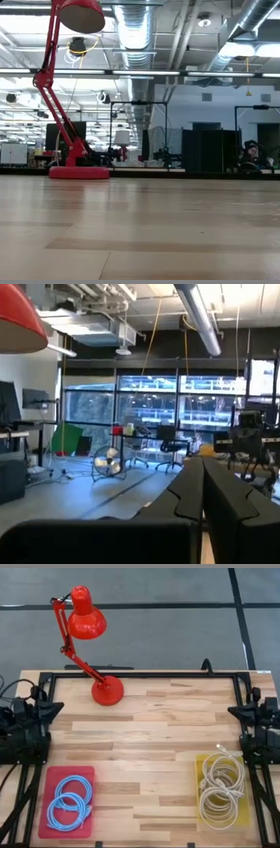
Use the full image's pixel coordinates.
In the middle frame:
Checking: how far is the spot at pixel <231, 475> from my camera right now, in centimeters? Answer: 8.1 cm, roughly.
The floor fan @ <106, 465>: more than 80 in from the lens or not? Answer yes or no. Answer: Yes.
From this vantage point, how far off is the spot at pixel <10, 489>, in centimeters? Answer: The depth is 350.6 cm.
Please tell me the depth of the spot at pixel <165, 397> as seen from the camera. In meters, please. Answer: Estimated at 5.352 m.
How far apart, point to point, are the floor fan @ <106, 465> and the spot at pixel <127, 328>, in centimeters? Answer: Best guess: 285.9 cm.
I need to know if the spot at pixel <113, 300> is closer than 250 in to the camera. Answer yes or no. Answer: Yes.
